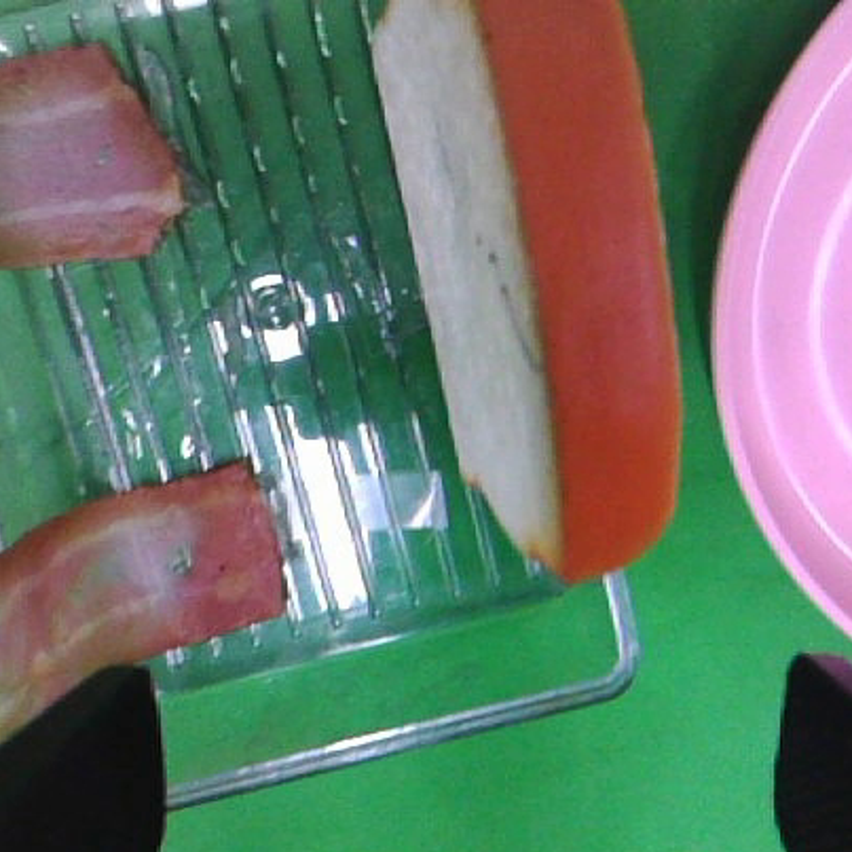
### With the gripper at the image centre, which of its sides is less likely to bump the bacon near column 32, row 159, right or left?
right

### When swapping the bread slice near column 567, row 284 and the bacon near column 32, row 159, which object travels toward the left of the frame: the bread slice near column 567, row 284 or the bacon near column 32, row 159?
the bread slice

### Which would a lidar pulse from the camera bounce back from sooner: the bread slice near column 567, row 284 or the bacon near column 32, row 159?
the bread slice

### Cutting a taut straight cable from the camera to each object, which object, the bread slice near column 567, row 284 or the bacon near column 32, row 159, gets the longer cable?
the bacon

